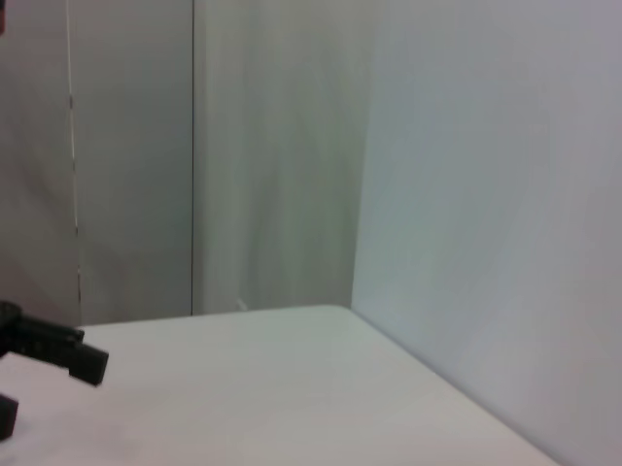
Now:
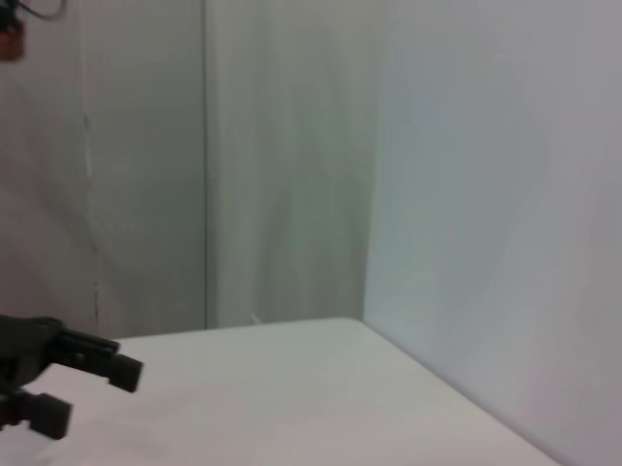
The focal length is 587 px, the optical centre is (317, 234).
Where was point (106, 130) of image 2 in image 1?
[88, 110]
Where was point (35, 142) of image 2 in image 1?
[15, 121]
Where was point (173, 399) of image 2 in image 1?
[147, 392]
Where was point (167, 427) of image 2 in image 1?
[139, 423]
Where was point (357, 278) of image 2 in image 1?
[345, 264]
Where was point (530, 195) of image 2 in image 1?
[530, 178]
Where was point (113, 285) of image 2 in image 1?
[96, 270]
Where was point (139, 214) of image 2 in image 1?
[123, 197]
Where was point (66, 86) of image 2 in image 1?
[47, 64]
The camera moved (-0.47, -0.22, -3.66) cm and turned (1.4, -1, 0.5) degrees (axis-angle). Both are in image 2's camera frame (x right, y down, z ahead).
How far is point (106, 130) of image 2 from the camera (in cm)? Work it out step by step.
Match in image 1: (88, 110)
Lens distortion: small
Corrected for the turn = (88, 110) rotated by (-1.4, 1, -0.5) degrees = (100, 128)
Disparity in x = 100 - 106 = -6 px, too small to triangulate
Depth ≈ 179.0 cm
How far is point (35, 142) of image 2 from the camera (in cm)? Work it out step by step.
Match in image 1: (15, 121)
Lens distortion: small
Corrected for the turn = (15, 121) rotated by (-1.4, 1, -0.5) degrees = (28, 139)
Disparity in x = 28 - 35 = -7 px, too small to triangulate
Depth ≈ 173.0 cm
